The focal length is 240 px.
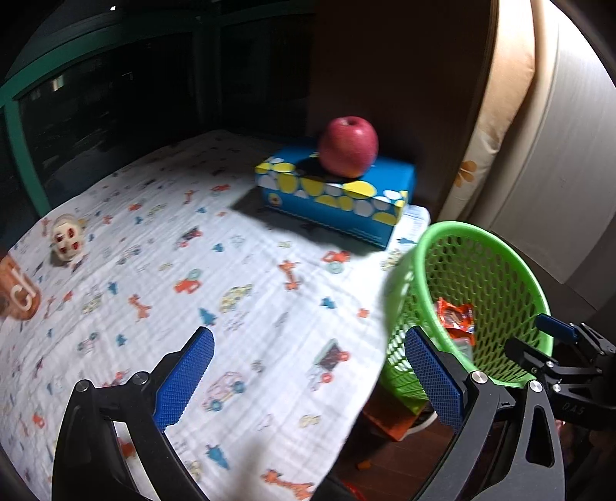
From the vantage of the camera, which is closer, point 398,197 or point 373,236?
point 398,197

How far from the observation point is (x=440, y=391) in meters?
0.070

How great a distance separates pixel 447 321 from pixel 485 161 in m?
0.492

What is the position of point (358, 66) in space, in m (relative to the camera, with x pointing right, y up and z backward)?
(0.088, 0.335, -0.296)

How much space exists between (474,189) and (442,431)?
851 millimetres

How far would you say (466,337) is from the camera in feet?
1.135

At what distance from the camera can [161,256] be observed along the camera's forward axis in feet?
1.059

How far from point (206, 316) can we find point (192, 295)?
0.040 m

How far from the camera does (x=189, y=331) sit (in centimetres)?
25.0

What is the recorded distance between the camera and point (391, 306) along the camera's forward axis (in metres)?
0.273

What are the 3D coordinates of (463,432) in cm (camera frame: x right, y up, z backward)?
(4.4, -4.8, -4.2)

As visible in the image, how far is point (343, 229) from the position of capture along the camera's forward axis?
35.2 cm

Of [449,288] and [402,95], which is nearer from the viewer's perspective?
[402,95]

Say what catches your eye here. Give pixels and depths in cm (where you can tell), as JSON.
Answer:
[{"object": "blue tissue box", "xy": [339, 192], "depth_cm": 30.1}, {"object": "orange bottle", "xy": [17, 289]}, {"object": "small skull-like toy", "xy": [67, 239]}, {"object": "red apple", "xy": [348, 146], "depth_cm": 26.8}, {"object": "pillow", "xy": [496, 115]}, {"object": "patterned tablecloth", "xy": [192, 251], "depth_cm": 33.4}]

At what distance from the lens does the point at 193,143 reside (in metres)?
0.603

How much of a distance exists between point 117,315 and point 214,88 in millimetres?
743

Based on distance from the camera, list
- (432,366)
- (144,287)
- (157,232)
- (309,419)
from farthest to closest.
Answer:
(157,232), (144,287), (309,419), (432,366)

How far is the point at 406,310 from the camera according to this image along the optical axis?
10.47 inches
